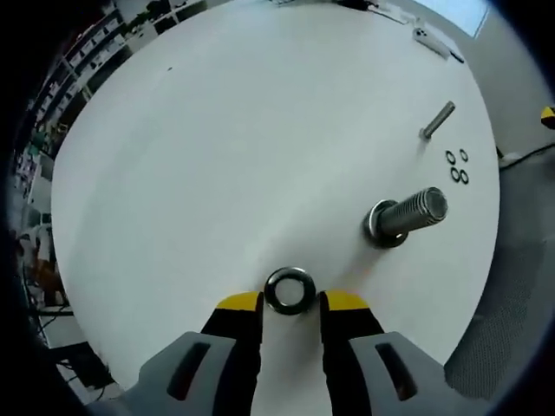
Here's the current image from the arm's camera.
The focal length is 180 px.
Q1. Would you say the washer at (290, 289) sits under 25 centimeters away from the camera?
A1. yes

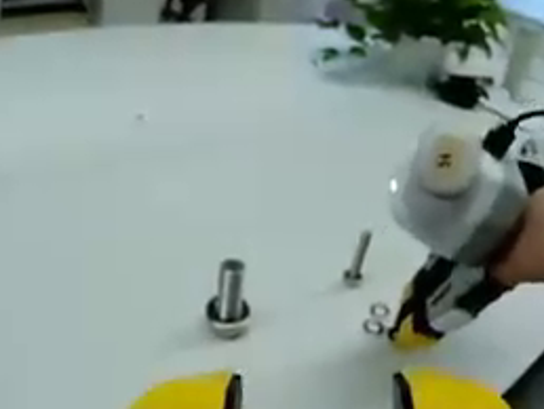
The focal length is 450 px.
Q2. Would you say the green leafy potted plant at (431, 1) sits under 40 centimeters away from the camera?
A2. no

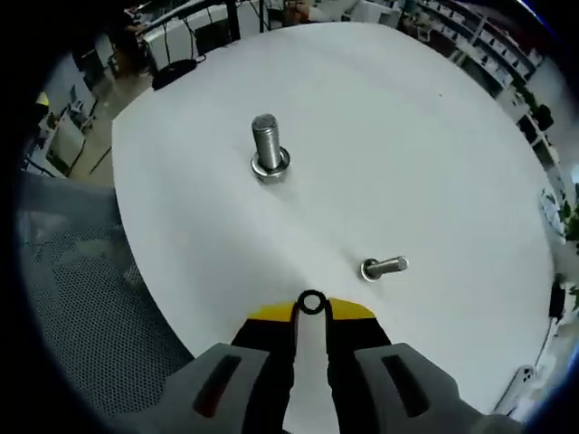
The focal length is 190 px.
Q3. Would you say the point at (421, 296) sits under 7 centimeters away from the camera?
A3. no

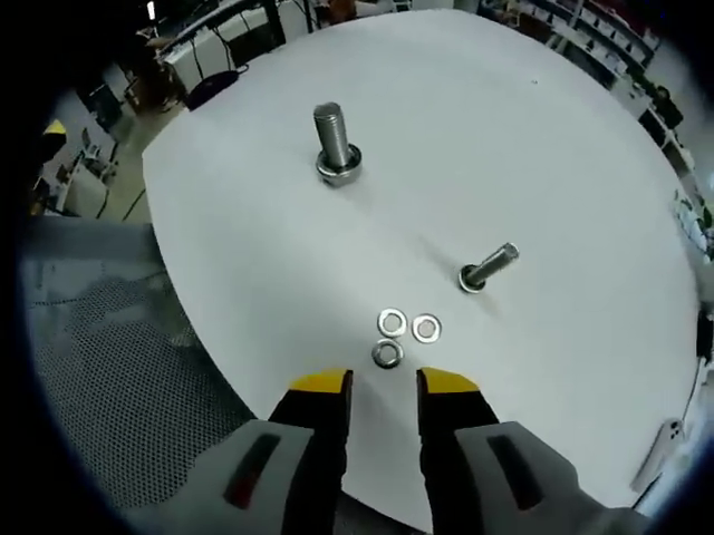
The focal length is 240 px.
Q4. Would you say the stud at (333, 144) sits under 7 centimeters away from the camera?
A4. no

